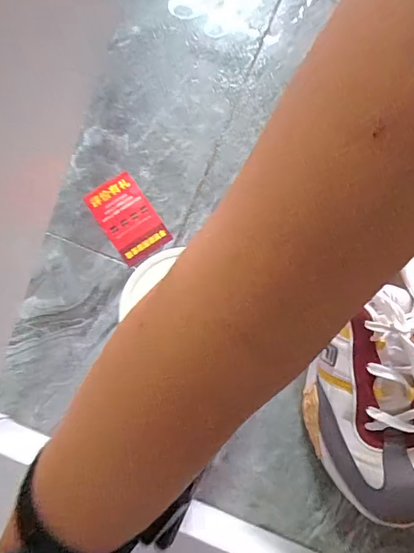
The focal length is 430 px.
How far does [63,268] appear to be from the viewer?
1.351 feet

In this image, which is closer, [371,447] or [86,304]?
[371,447]

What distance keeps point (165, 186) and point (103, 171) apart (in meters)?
0.065

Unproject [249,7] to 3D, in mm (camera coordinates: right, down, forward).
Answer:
(68, -433, 685)

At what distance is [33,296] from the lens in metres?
0.409

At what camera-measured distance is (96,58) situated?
447 millimetres

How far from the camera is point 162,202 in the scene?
16.88 inches

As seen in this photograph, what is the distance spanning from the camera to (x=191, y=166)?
437 millimetres

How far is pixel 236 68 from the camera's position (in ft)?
1.501

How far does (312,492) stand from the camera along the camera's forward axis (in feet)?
1.245

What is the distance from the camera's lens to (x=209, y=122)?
1.466ft

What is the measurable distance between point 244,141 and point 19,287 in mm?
271

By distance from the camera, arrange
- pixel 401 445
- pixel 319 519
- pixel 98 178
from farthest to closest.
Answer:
pixel 98 178 > pixel 319 519 > pixel 401 445

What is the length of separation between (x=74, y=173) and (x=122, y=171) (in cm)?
4.8

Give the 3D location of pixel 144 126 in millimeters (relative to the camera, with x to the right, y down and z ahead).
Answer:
(-65, -156, 444)

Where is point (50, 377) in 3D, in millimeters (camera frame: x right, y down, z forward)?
(-146, 94, 397)

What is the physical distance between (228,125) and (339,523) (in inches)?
15.56

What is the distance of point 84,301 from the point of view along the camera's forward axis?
0.408m

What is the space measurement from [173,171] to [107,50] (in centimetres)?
14.6

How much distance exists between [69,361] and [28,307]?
0.066 m

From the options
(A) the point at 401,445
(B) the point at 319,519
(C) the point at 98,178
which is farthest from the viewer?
(C) the point at 98,178

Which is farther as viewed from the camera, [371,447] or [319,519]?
[319,519]

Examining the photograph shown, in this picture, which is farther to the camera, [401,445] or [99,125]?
[99,125]
